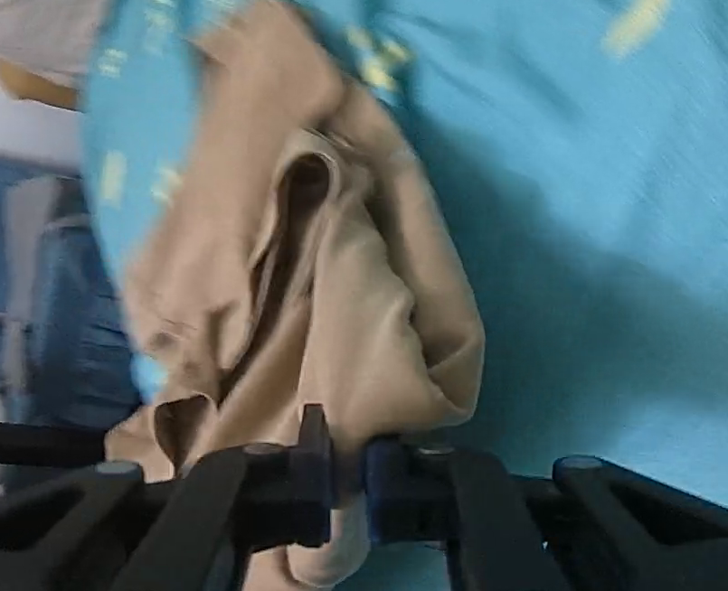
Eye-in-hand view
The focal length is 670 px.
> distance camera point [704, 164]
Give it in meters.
0.189 m.
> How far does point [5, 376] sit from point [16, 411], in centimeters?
8.3 cm.
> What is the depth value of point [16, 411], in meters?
1.185 m.
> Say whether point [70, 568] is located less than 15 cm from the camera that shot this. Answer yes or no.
Yes.
